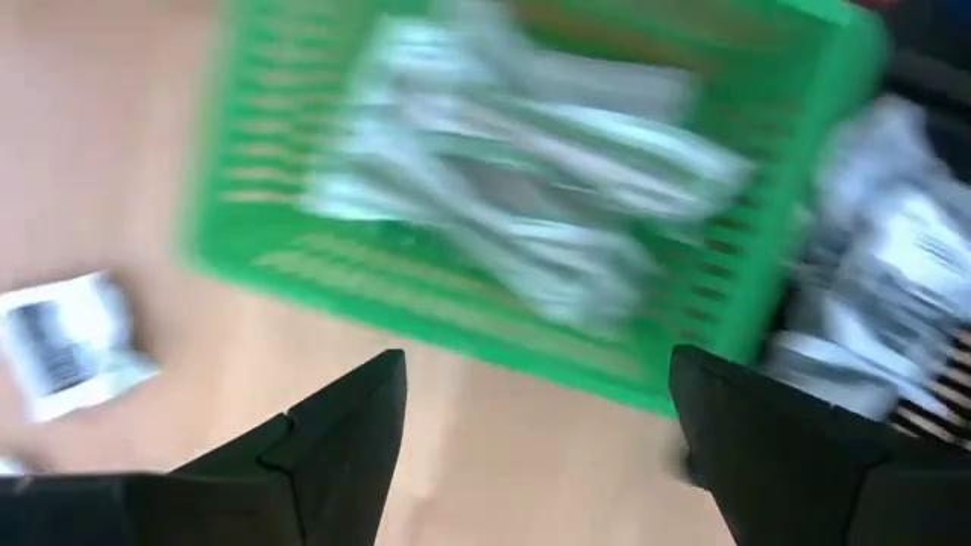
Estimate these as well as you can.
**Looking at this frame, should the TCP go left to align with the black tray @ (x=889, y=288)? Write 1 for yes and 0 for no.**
0

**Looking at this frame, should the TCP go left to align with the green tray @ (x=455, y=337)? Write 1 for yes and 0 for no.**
1

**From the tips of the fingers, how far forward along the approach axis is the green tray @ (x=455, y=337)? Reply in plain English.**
To be level with the green tray @ (x=455, y=337), the gripper must still advance 0.8 in.

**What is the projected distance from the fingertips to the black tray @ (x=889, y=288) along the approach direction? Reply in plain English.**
The black tray @ (x=889, y=288) lies ahead of the gripper tips, along the gripper axis, by 1.8 in.

